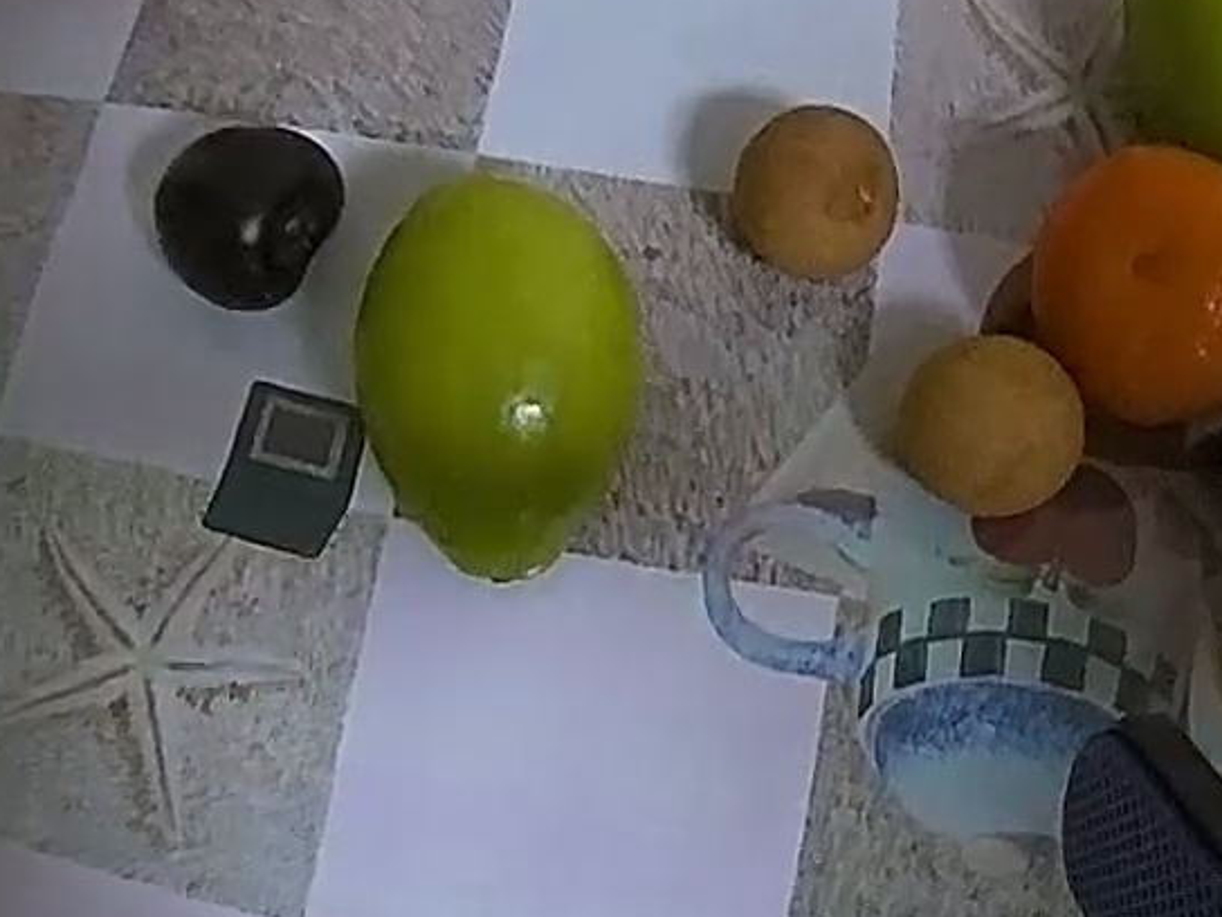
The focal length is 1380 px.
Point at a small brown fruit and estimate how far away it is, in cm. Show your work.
Pixel: (812, 183)
Edges: (814, 106), (814, 277)
Size in pixels = 277 - 106 = 171 px
Physical size ~ 2.5 cm
Distance = focal length * physical size / size in pixels = 1380 * 2.5 / 171 = 20.2 cm
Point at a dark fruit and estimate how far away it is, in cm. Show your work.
Pixel: (250, 203)
Edges: (193, 292), (291, 130)
Size in pixels = sqrt((291 - 193)**2 + (292 - 130)**2) = 189 px
Physical size ~ 2.8 cm
Distance = focal length * physical size / size in pixels = 1380 * 2.8 / 189 = 20.4 cm
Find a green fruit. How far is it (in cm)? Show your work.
Pixel: (499, 336)
Edges: (435, 542), (550, 197)
Size in pixels = sqrt((550 - 435)**2 + (542 - 197)**2) = 364 px
Physical size ~ 4.8 cm
Distance = focal length * physical size / size in pixels = 1380 * 4.8 / 364 = 18.2 cm
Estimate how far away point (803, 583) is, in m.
0.19
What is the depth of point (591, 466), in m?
0.18
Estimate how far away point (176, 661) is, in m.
0.20
